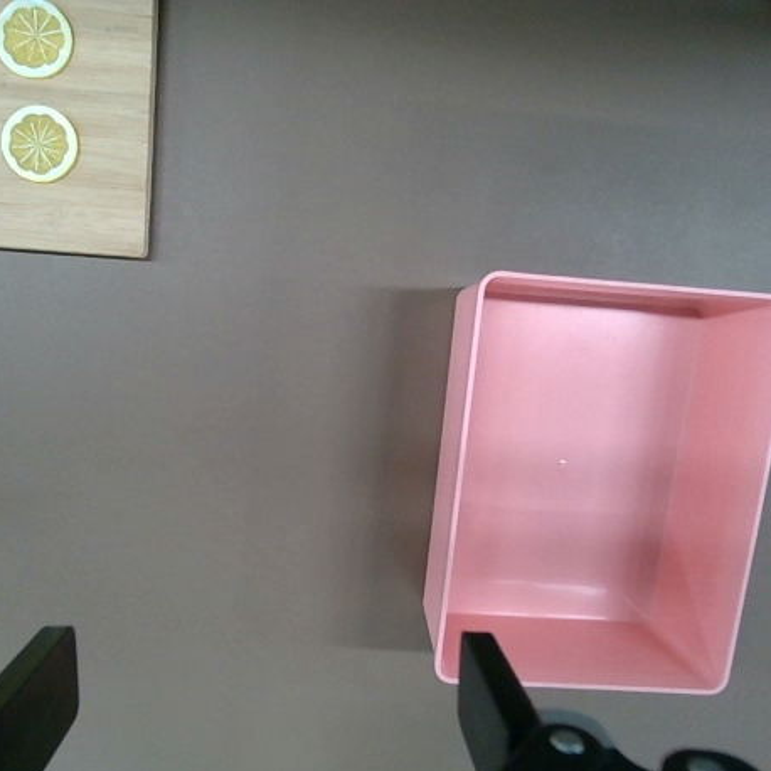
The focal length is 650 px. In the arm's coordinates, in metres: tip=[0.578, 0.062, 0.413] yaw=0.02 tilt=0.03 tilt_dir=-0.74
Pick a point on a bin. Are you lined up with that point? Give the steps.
Bin: pixel (448, 489)
Going straight down, the gripper lands at: (290, 410)
Error right in the picture ≈ 0.129 m
Error up in the picture ≈ -0.060 m
Picture right, in the arm's axes = (cos(yaw), sin(yaw)) = (cos(0.02), sin(0.02)) = (1.000, 0.020)
Picture up, in the arm's axes = (-sin(yaw), cos(yaw)) = (-0.020, 1.000)
Move = error right × picture right + error up × picture up = 0.129 × (1.000, 0.020) + (-0.060) × (-0.020, 1.000) = (0.130, -0.057) m
Target = tip + move = (0.578, 0.062) + (0.130, -0.057) = (0.708, 0.005) m
Length of the move = √(0.130² + (-0.057)²) = 0.142 m
Lined up (within 0.02 m)? 0.142 ≥ 0.02, so no
